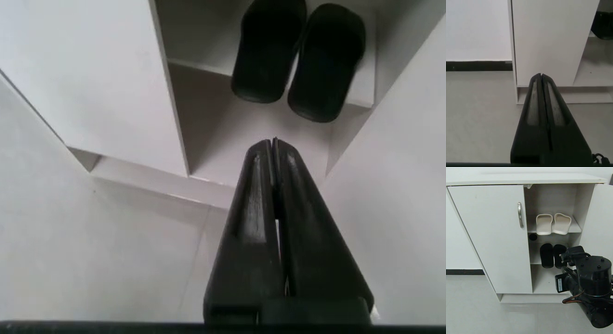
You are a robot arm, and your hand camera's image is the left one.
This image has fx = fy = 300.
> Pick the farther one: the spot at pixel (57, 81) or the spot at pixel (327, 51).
The spot at pixel (57, 81).
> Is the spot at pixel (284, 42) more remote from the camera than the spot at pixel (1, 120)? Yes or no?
No.
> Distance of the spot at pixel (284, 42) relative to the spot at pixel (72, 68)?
310 millimeters.
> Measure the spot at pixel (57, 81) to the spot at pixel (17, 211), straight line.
365 millimeters.
